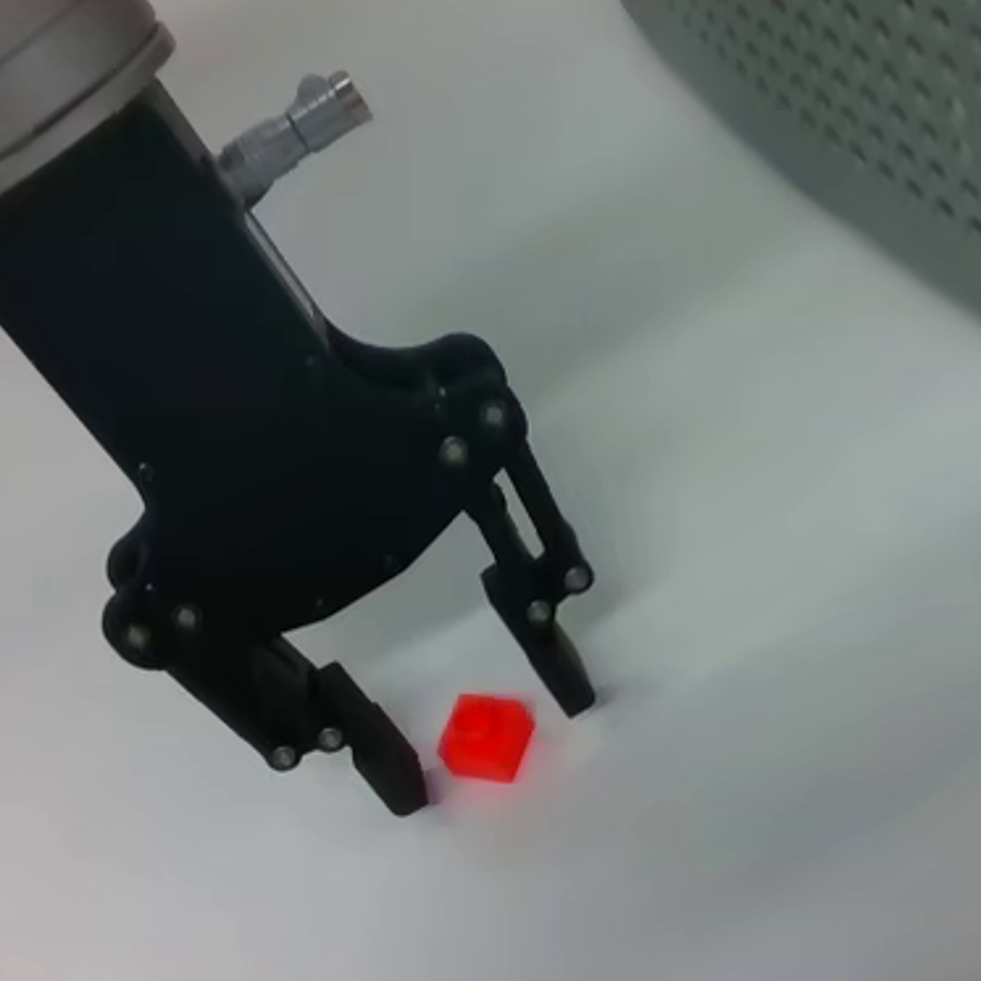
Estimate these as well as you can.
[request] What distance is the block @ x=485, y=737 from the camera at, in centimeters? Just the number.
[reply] 33.9
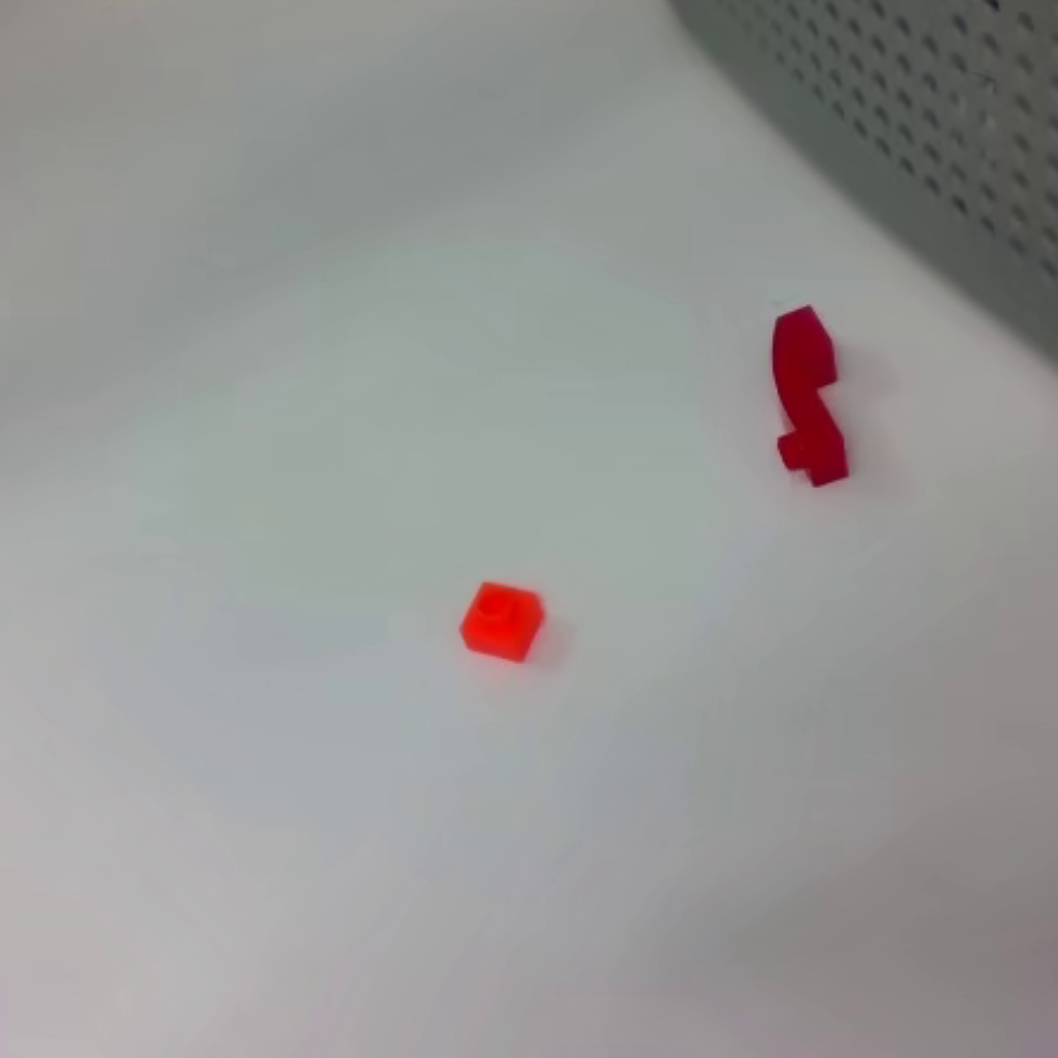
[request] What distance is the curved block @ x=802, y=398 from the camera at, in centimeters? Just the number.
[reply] 36.7
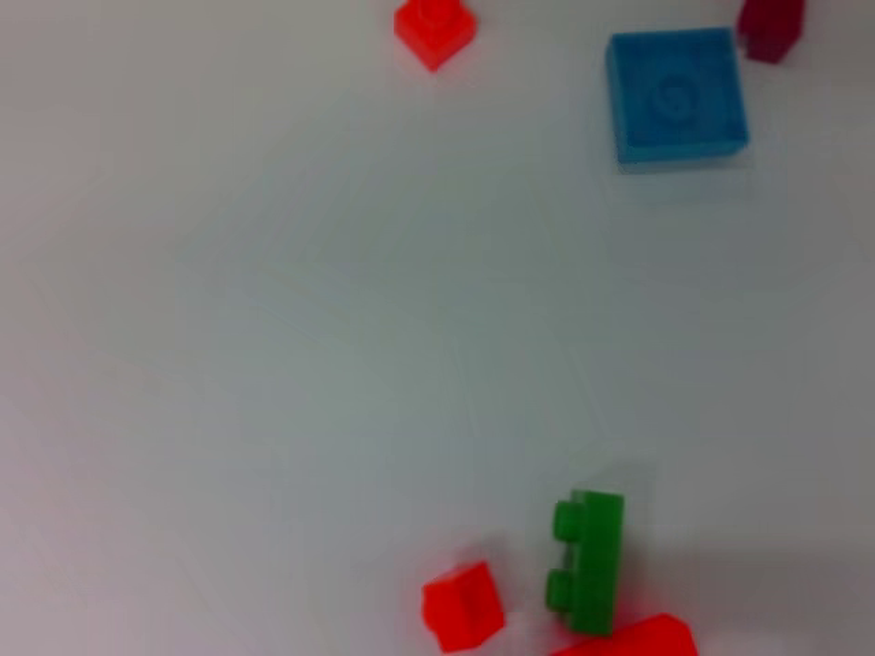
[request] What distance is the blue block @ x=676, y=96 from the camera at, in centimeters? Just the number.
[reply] 21.6
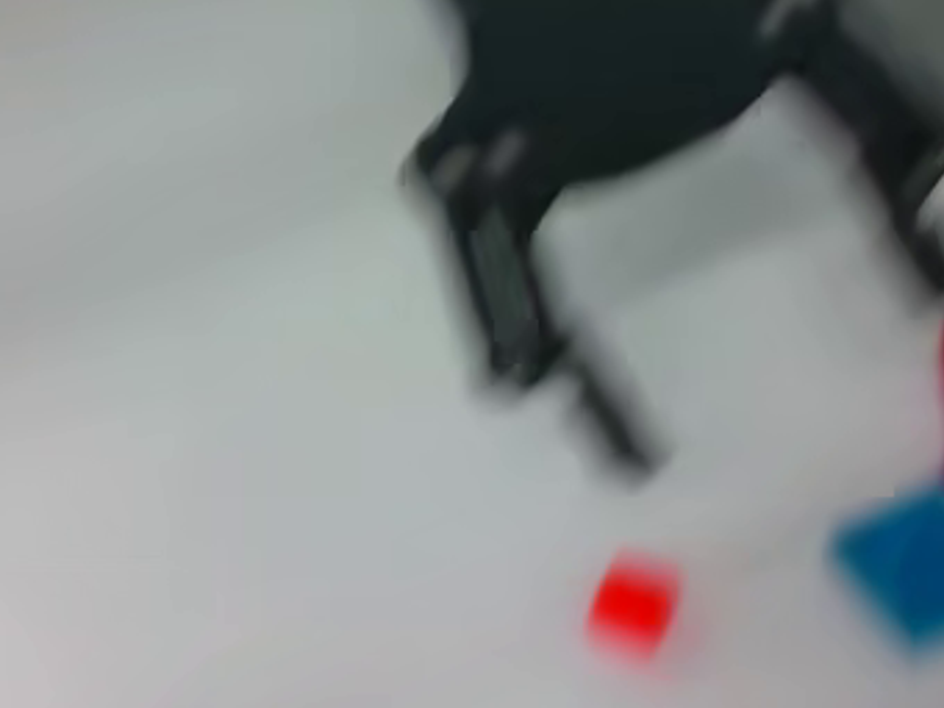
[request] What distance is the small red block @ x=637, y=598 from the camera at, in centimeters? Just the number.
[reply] 38.6
